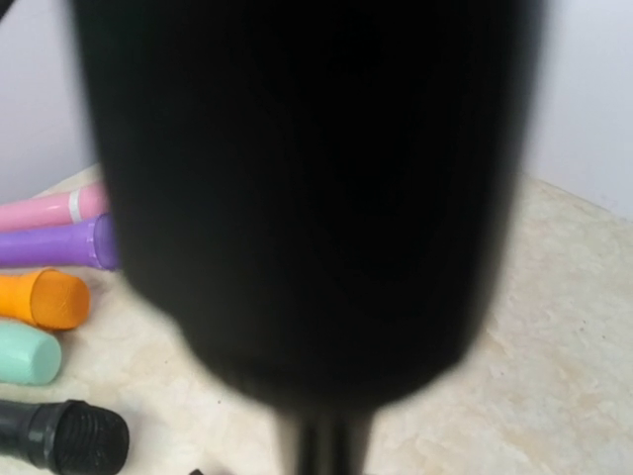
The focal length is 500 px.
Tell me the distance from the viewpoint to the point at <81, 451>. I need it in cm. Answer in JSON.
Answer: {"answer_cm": 26.2}
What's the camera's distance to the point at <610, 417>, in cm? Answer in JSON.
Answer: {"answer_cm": 29.9}
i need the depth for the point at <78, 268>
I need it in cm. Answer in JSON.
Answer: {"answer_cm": 42.9}
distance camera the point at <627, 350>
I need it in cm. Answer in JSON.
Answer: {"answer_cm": 33.7}
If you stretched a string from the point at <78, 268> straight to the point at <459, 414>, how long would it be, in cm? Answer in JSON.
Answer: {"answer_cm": 33.9}
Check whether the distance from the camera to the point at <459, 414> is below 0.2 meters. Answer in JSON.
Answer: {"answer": false}
